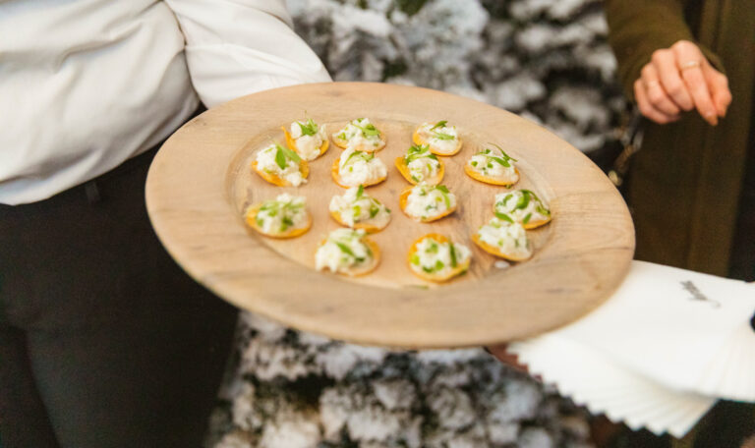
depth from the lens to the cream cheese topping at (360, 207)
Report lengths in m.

About 0.505 m

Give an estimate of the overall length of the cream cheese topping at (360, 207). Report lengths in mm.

About 44 mm

